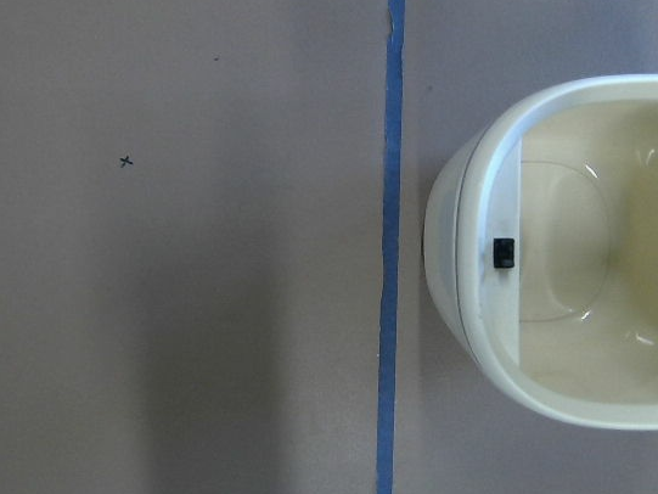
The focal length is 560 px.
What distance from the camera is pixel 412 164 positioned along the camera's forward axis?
0.351 m

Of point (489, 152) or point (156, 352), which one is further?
point (156, 352)

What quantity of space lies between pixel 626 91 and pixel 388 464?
0.843ft

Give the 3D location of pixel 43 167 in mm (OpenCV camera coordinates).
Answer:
(-183, -51, 353)

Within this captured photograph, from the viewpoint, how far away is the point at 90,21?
348mm

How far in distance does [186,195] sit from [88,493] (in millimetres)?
205

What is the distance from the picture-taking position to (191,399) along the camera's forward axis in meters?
0.361

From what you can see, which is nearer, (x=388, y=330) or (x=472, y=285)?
(x=472, y=285)

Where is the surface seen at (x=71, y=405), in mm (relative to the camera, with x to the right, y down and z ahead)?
(-167, 103, 362)

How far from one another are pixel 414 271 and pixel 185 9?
219 mm

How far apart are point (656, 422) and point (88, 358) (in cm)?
31.3

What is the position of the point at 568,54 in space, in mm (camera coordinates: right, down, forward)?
(146, -118, 346)

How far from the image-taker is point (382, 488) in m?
0.362

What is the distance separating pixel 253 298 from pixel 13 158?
0.585 ft

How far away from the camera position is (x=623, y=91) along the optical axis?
211mm

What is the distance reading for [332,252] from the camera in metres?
0.355

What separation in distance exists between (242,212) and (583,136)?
0.204 metres

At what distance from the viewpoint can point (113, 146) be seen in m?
0.352

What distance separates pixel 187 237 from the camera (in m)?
0.355

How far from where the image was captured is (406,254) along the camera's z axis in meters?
0.354
